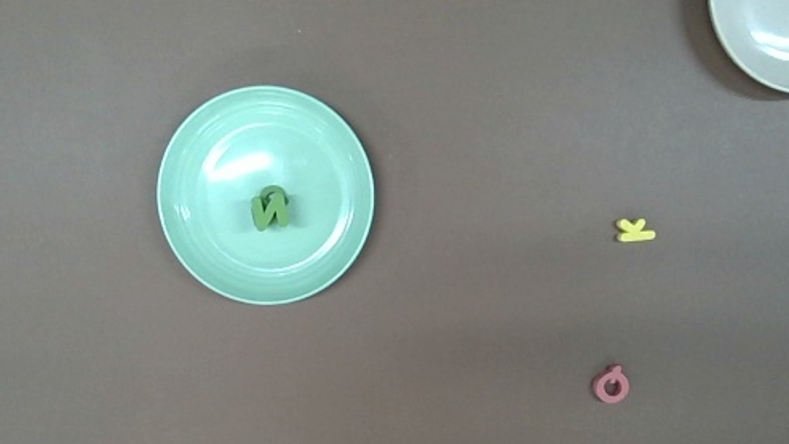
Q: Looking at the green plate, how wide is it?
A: 8 inches
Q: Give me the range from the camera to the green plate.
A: 23 inches
